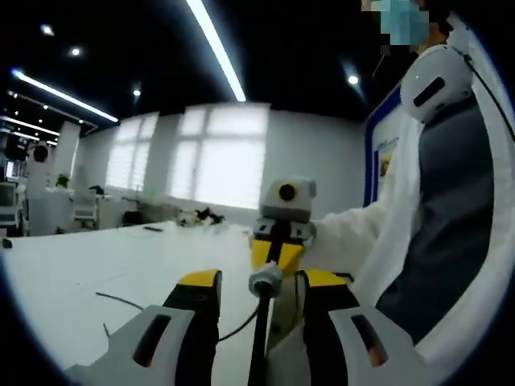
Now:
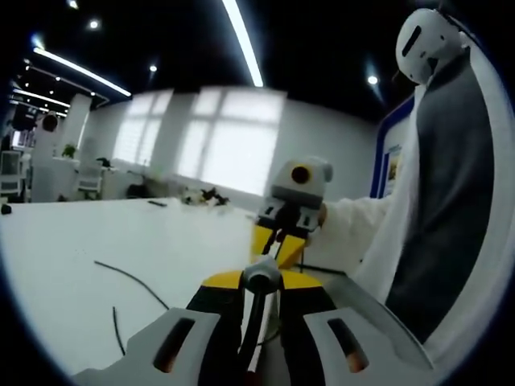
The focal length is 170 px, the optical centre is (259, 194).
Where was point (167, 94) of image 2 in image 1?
[153, 117]
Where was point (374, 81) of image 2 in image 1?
[355, 81]
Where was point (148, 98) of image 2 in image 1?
[135, 122]
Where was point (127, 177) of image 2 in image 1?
[121, 204]
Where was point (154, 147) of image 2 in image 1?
[145, 171]
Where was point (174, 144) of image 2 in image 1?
[164, 167]
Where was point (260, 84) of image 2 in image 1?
[243, 99]
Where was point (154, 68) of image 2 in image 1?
[138, 92]
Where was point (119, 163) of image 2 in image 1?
[113, 190]
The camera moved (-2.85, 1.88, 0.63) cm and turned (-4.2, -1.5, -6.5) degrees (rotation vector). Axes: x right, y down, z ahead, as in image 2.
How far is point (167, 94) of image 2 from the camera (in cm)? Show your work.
In image 1: (153, 117)
Lens distortion: too large to triangulate
Depth ≈ 269.6 cm
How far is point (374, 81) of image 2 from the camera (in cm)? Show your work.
In image 1: (355, 81)
Lens distortion: too large to triangulate
Depth ≈ 133.6 cm
